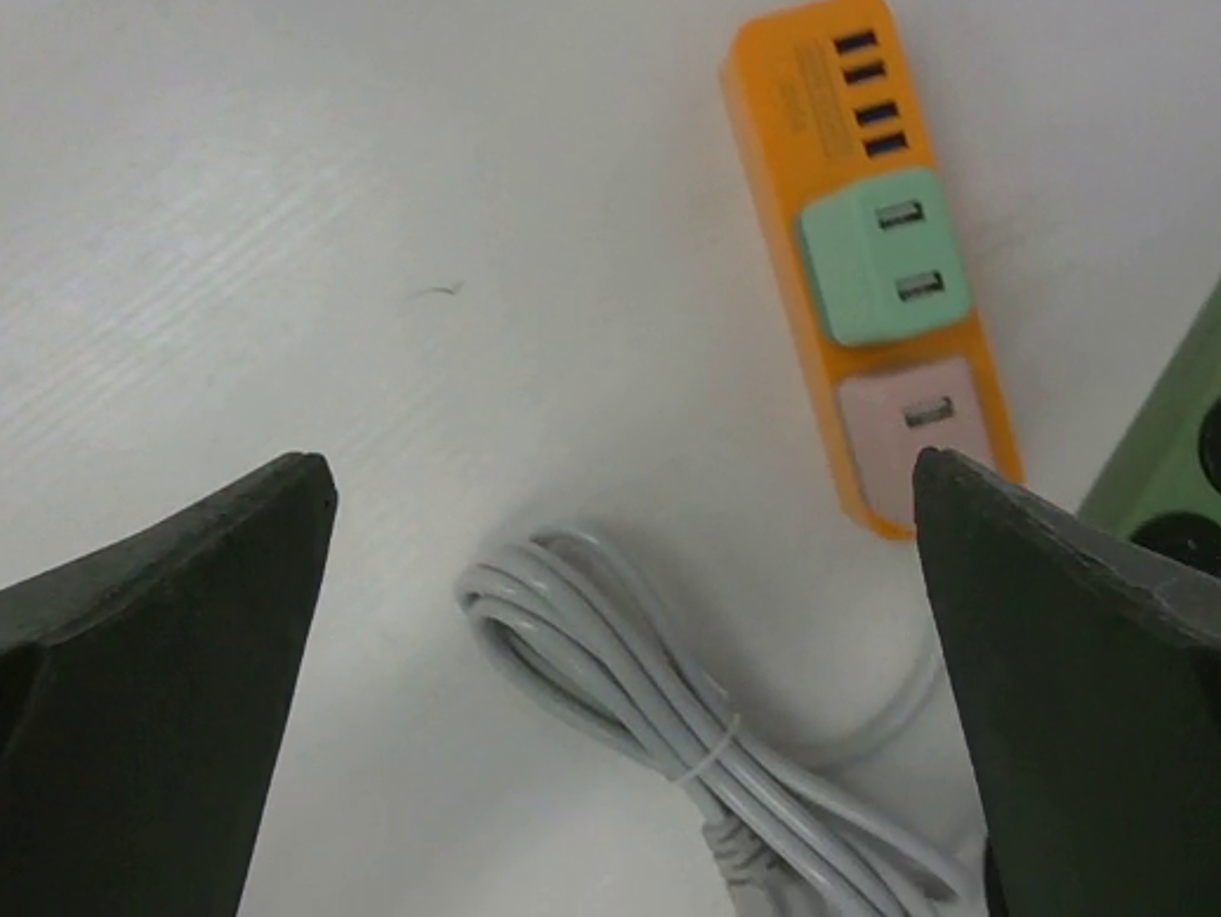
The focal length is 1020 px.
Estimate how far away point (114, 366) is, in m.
0.322
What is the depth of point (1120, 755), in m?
0.087
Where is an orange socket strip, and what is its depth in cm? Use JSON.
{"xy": [816, 74], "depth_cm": 29.7}
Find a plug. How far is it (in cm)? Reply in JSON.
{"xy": [885, 269], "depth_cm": 24.9}
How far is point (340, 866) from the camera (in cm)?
32.2
